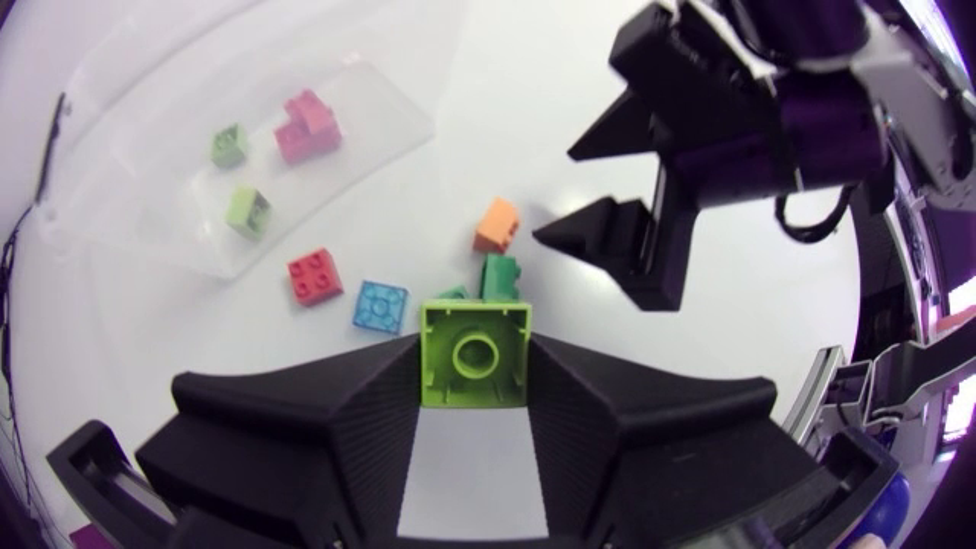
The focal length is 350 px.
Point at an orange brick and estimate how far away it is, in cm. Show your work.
Pixel: (496, 229)
Endpoints: (485, 251), (509, 203)
Apparent span = √((509 − 485)² + (251 − 203)²) = 54 px
Real span ≈ 3.7 cm
Distance = focal length × real span / apparent span = 350 × 3.7 / 54 = 24.0 cm
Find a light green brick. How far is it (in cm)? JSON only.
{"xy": [473, 330], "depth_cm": 9.8}
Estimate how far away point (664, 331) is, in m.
0.252
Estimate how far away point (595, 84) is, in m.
0.339
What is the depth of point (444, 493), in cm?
19.8
